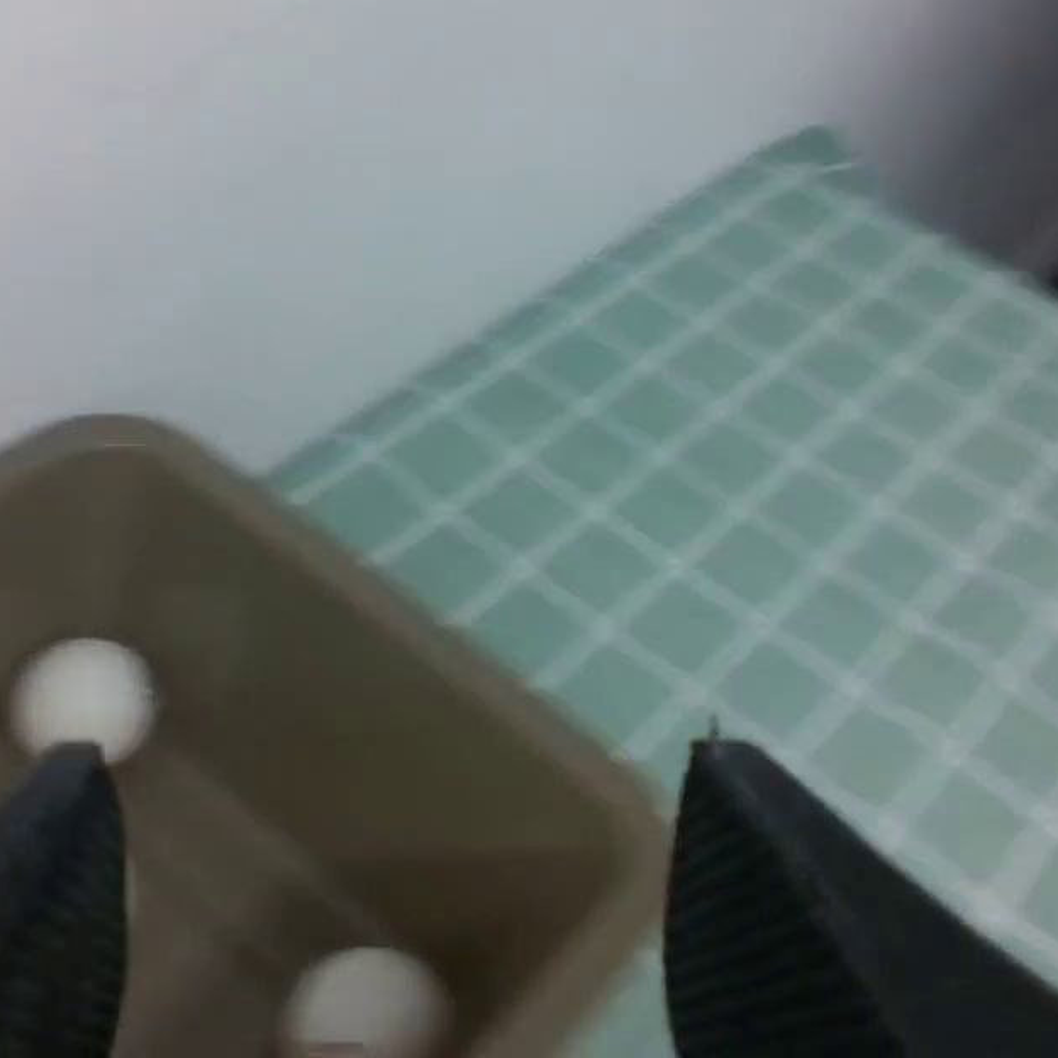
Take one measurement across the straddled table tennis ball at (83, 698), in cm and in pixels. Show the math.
True size ≈ 4.3 cm
Edges: (14, 689), (155, 708)
Apparent size = √((155 − 14)² + (708 − 689)²) = 142 px
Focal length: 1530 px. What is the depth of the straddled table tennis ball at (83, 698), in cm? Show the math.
Distance = focal length × true size ÷ apparent size = 1530 × 4.3 ÷ 142 = 46.3 cm
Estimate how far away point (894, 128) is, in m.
1.018
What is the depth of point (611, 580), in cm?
57.5
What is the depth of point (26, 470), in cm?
43.2
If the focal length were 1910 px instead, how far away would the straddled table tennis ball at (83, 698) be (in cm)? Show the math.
Distance = focal length × true size ÷ apparent size = 1910 × 4.3 ÷ 142 = 57.8 cm
